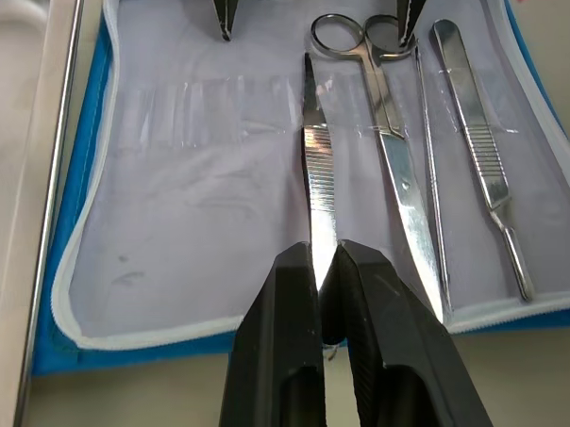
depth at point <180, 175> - 14.4 cm
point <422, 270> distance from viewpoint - 12.6 cm
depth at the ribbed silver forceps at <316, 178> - 12.9 cm
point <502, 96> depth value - 15.1 cm
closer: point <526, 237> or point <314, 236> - point <314, 236>
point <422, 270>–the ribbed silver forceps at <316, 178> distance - 4.8 cm
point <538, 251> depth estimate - 12.7 cm
